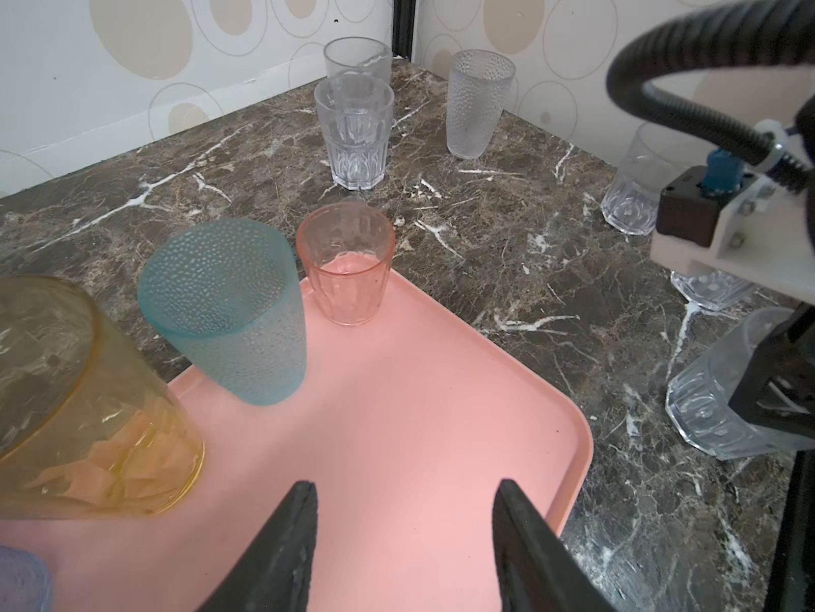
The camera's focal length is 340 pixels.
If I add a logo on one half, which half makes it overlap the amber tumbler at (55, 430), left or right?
left
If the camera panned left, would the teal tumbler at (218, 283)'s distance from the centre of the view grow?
no
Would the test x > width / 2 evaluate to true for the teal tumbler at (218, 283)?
no
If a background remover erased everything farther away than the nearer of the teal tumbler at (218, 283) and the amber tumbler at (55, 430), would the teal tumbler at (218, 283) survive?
no
